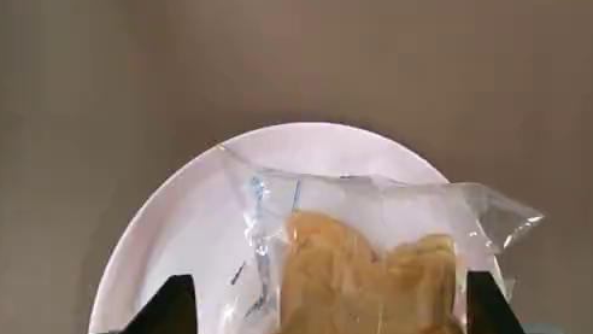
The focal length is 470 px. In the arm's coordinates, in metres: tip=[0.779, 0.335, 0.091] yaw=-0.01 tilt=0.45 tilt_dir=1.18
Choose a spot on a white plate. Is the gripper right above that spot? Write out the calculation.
White plate: pixel (186, 230)
Spot straight below the gripper: (325, 273)
Error right in the picture ≈ -0.063 m
Error up in the picture ≈ 0.017 m
Picture right, in the arm's axes = (cos(yaw), sin(yaw)) = (cos(-0.01), sin(-0.01)) = (1.000, -0.010)
Picture up, in the arm's axes = (-sin(yaw), cos(yaw)) = (0.010, 1.000)
Move = error right × picture right + error up × picture up = -0.063 × (1.000, -0.010) + 0.017 × (0.010, 1.000) = (-0.063, 0.018) m
Target = tip + move = (0.779, 0.335) + (-0.063, 0.018) = (0.716, 0.353) m
Length of the move = √((-0.063)² + 0.018²) = 0.066 m
Lined up (within 0.02 m)? 0.066 ≥ 0.02, so no
